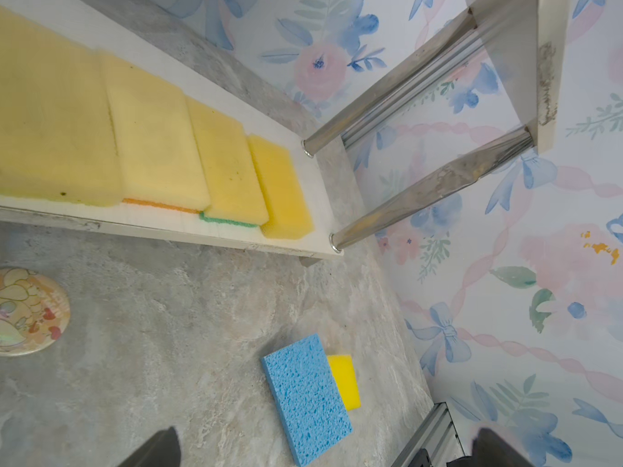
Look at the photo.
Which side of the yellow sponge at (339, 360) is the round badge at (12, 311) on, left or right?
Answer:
left
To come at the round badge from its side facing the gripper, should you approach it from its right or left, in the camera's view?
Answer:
right
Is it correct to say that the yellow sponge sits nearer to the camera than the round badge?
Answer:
no
